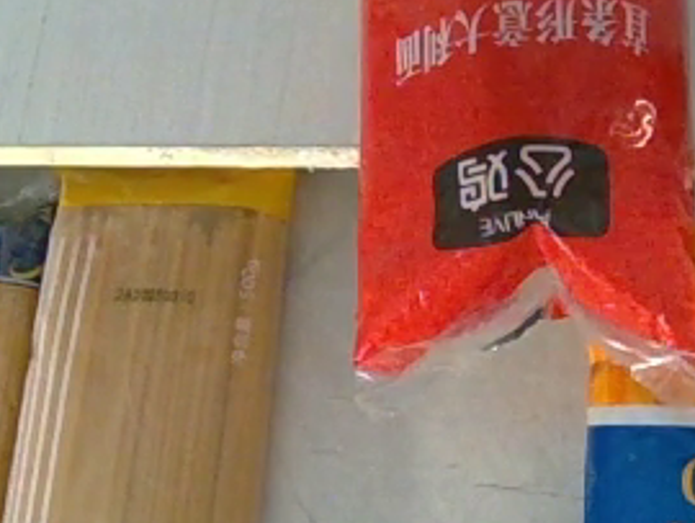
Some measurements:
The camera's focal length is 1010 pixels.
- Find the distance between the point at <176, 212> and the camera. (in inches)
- ~12.4 inches.
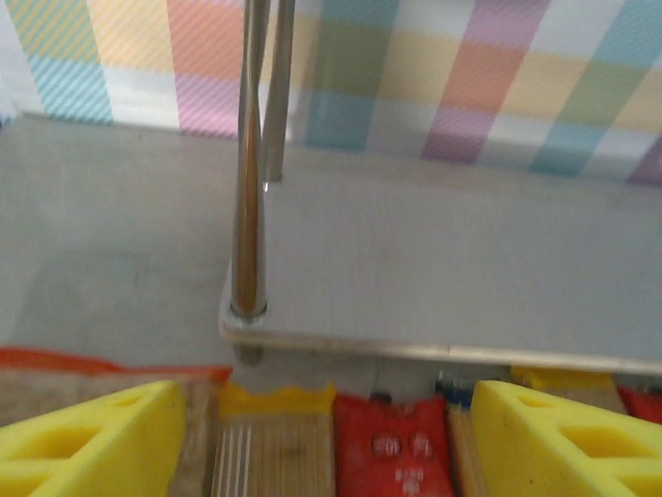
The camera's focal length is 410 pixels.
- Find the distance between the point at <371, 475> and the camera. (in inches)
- ~10.4 inches.
